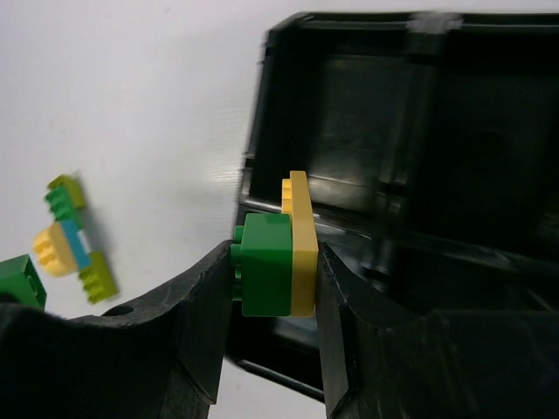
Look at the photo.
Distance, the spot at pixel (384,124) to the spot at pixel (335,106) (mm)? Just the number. 51
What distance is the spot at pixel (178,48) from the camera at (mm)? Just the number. 397
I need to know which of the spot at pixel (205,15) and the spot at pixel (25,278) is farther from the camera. spot at pixel (205,15)
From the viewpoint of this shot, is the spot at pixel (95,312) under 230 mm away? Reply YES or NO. NO
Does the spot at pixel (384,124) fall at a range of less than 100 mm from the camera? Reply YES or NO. NO
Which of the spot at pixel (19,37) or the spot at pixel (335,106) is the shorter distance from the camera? spot at pixel (335,106)
